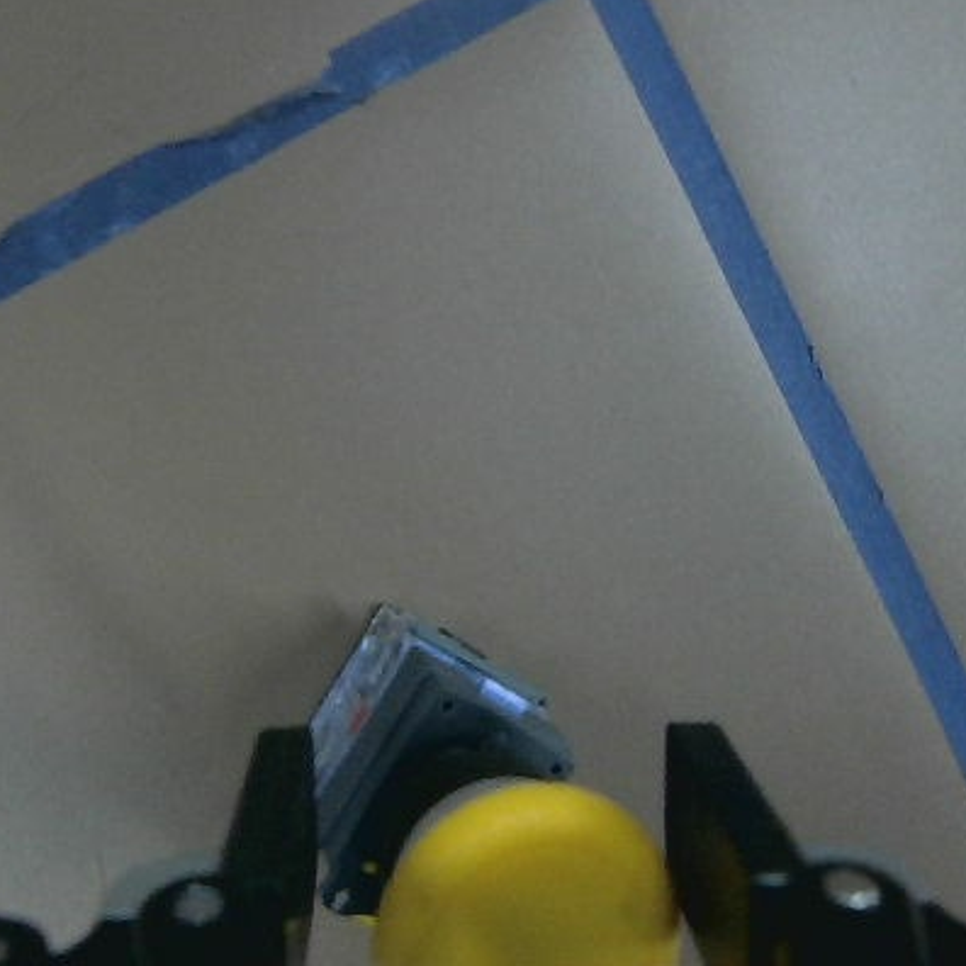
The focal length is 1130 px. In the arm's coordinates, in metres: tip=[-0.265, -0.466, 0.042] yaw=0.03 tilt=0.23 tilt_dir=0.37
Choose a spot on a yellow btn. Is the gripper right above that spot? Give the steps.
Yellow btn: at (526, 884)
Where the gripper would land: (487, 789)
Offset right in the image: about -0.002 m
Offset up in the image: about -0.001 m
Image right, in the arm's axes = (cos(yaw), sin(yaw)) = (cos(0.03), sin(0.03)) = (1.000, 0.030)
Image up, in the arm's axes = (-sin(yaw), cos(yaw)) = (-0.030, 1.000)
Move = offset right * image right + offset up * image up = -0.002 * (1.000, 0.030) + (-0.001) * (-0.030, 1.000) = (-0.002, -0.001) m
New position = tip + move = (-0.265, -0.466) + (-0.002, -0.001) = (-0.267, -0.467) m
Length of the move = sqrt((-0.002)^2 + (-0.001)^2) = 0.002 m
Lined up (within 0.02 m)? 0.002 < 0.02, so yes
